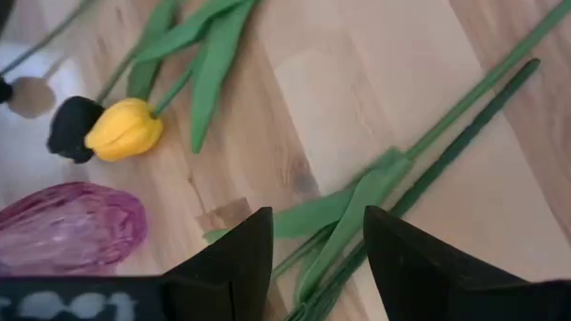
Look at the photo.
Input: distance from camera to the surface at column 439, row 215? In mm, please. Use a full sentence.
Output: Looking through the camera, the surface at column 439, row 215 is about 135 millimetres away.
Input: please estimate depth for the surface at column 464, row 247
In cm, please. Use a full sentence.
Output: The depth of the surface at column 464, row 247 is 13.1 centimetres.
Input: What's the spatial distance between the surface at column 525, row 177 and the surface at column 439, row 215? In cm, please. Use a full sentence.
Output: The distance from the surface at column 525, row 177 to the surface at column 439, row 215 is 3.7 centimetres.
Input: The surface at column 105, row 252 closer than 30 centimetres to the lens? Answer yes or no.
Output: Yes.
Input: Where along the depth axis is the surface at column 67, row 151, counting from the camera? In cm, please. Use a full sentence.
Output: Relative to the camera, the surface at column 67, row 151 sits at a depth of 20.4 centimetres.
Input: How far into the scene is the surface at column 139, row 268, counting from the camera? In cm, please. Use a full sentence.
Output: From where the picture was taken, the surface at column 139, row 268 is about 22.0 centimetres away.
